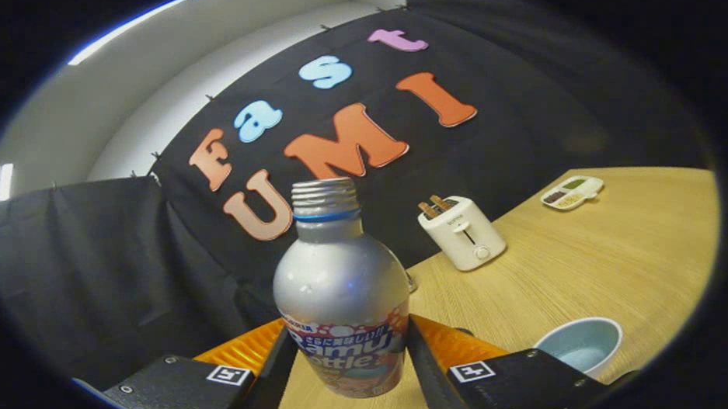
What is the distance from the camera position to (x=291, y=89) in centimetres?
94.7

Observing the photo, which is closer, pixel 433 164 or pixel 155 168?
pixel 433 164

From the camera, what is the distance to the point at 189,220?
120.3cm

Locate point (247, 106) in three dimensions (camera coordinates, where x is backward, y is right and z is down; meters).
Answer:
(-1.002, -0.516, -0.532)

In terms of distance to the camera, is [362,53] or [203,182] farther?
[203,182]

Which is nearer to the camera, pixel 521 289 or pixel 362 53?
pixel 521 289

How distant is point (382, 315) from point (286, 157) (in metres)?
1.02

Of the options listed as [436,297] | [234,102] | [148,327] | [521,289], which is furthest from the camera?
[234,102]

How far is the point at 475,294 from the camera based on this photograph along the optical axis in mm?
443

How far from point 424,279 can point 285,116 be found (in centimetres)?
88.8

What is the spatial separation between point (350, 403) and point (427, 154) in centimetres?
87.0

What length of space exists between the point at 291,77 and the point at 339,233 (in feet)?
3.59

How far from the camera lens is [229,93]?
101.0cm

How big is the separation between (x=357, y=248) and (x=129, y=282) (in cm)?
126.0

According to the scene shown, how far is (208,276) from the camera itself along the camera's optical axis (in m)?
1.12

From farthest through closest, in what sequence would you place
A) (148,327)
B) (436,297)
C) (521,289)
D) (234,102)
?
1. (234,102)
2. (148,327)
3. (436,297)
4. (521,289)

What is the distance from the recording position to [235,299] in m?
1.16

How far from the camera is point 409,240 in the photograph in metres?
0.96

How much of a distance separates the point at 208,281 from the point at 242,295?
215 mm

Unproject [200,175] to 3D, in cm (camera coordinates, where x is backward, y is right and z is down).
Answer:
(-113.1, -84.8, -19.7)

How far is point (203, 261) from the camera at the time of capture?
115.7 centimetres

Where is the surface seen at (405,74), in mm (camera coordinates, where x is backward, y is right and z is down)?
(-844, 168, -569)

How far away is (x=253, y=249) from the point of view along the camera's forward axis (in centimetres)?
117.0
